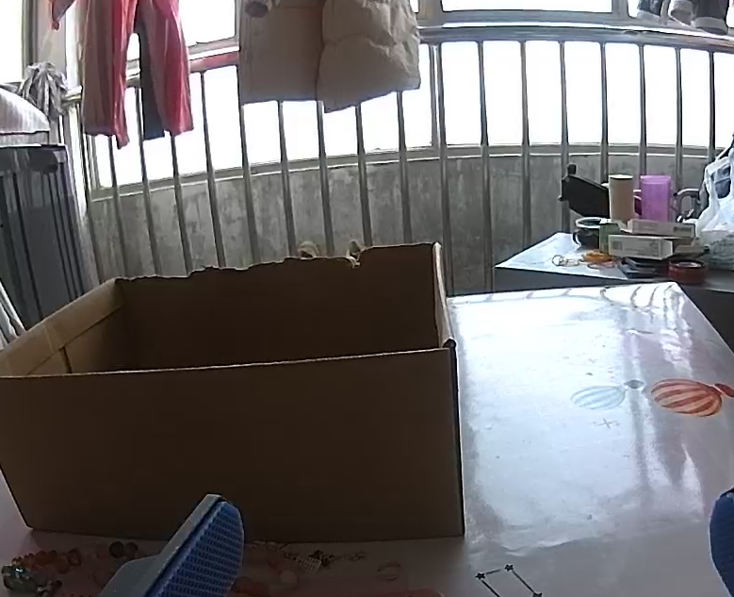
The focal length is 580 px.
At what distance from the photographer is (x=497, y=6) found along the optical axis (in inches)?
80.69

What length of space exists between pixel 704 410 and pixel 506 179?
5.826 ft

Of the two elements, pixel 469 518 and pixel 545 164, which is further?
pixel 545 164

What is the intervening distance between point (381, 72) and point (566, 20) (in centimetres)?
88.7

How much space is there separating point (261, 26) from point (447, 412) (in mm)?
1459

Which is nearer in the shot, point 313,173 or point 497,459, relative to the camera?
point 497,459

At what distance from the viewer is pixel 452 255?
217.0cm

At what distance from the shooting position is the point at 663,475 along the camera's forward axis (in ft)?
1.020

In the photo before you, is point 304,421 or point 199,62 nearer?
point 304,421

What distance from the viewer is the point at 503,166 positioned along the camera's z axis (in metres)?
2.040

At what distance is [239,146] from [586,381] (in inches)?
75.61

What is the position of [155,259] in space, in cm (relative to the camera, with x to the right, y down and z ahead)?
(-88.4, -16.8, 230.6)

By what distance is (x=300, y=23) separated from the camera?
4.962 ft

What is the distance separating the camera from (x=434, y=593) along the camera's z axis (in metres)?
0.252

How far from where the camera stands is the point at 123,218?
2.268m

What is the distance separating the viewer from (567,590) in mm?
239

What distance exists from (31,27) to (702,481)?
110.01 inches

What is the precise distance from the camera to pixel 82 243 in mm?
1649

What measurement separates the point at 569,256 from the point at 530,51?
43.83 inches

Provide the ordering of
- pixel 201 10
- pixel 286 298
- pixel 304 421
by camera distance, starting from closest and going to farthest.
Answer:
pixel 304 421 < pixel 286 298 < pixel 201 10

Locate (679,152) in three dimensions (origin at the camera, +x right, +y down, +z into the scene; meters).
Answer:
(1.156, -0.578, 1.915)

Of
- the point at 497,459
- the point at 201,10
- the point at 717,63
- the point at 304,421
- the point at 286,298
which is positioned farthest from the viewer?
the point at 201,10

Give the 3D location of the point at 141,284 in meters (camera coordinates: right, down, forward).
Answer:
(-0.205, -0.015, 0.497)
